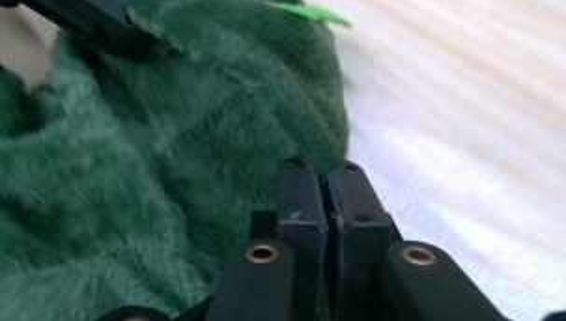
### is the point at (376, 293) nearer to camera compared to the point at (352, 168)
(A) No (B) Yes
B

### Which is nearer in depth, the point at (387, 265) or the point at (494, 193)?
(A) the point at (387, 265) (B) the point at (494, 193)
A

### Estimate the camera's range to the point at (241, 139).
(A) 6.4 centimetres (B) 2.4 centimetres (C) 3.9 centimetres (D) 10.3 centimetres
D

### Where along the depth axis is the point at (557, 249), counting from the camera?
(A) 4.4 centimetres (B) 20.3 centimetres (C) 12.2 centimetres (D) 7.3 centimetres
C

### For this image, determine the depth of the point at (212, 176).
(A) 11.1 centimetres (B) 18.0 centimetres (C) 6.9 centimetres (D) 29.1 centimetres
A

